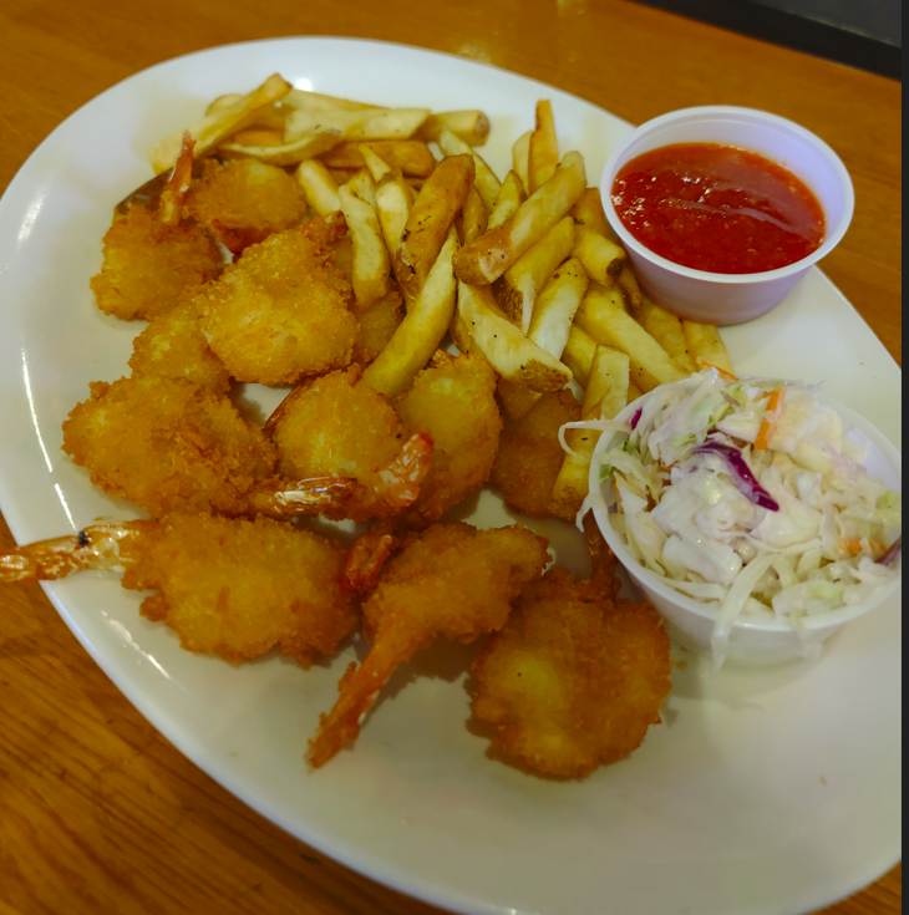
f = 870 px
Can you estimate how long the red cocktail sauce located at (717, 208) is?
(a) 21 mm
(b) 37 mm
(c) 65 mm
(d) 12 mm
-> c
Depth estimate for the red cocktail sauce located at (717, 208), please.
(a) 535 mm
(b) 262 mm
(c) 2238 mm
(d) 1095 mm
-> b
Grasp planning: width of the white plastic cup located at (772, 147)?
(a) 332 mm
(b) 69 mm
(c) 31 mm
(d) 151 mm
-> b
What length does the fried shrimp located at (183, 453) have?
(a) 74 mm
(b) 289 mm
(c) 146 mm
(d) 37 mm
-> a
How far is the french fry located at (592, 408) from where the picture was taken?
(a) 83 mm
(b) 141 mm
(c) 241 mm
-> c
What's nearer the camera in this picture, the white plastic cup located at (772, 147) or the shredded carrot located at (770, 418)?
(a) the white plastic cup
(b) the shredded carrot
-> b
